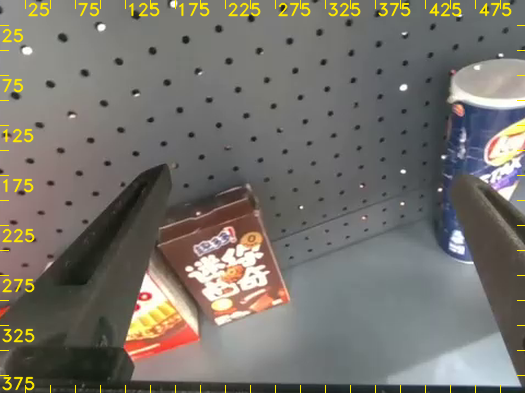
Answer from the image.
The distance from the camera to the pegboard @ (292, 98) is 31.3 cm.
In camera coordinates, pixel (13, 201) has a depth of 30.8 cm.
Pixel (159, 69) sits 27.3 cm from the camera.
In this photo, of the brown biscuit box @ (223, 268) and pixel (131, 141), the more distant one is the brown biscuit box @ (223, 268).
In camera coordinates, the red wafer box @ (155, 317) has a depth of 35.8 cm.
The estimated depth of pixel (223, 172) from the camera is 34.2 cm.
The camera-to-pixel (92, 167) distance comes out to 30.8 cm.
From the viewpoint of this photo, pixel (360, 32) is 29.1 cm away.
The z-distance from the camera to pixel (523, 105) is 25.6 cm.
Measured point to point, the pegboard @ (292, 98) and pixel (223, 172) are 9.2 cm apart.
